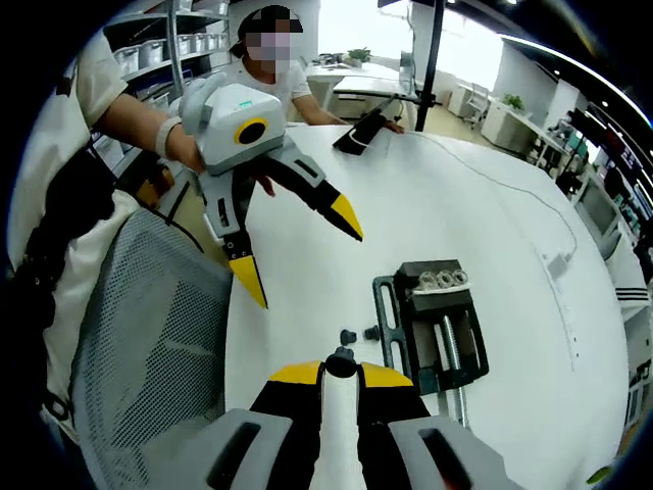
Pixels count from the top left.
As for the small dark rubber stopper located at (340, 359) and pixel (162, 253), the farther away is pixel (162, 253).
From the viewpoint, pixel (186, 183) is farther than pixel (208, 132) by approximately one thousand two hundred eighty-nine millimetres.
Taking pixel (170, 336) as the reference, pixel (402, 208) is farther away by one hundred seventy-three millimetres.
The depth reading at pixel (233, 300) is two hundred fifty millimetres.
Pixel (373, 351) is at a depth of two hundred twenty-four millimetres.
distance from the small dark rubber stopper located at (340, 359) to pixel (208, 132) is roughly one hundred seventy-two millimetres
